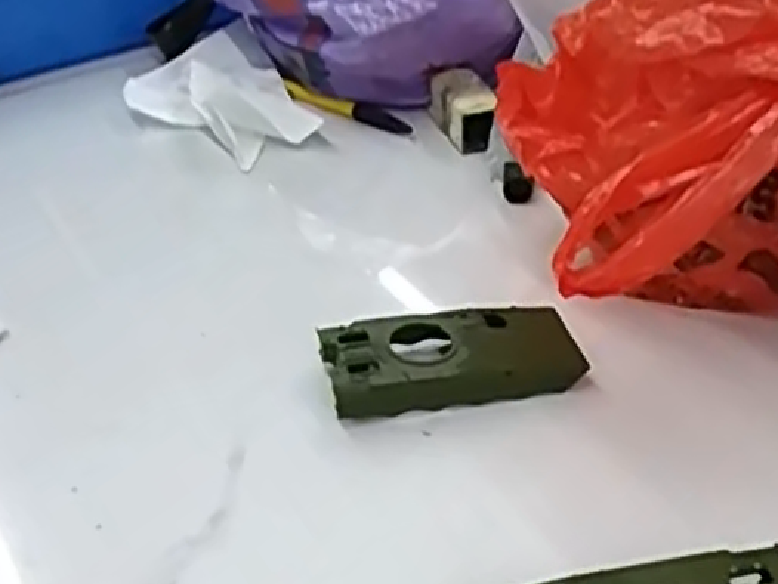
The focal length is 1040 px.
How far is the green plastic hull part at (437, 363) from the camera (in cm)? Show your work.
Edges: (327, 374), (575, 341)
Physical size ≈ 10.5 cm
Size in the image = √((575 - 327)² + (374 - 341)²) = 250 px
Distance = focal length × physical size / size in the image = 1040 × 10.5 / 250 = 43.7 cm
